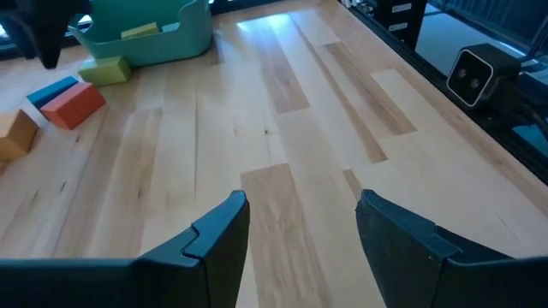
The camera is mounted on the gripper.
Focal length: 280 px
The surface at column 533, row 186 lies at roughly 0.216 m from the camera.
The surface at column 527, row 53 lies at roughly 1.746 m from the camera.
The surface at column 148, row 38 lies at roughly 0.405 m from the camera.
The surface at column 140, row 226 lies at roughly 0.237 m from the camera.
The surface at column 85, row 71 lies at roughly 0.405 m from the camera.
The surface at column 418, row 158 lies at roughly 0.249 m from the camera.
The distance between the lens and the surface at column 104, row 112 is 0.369 m.
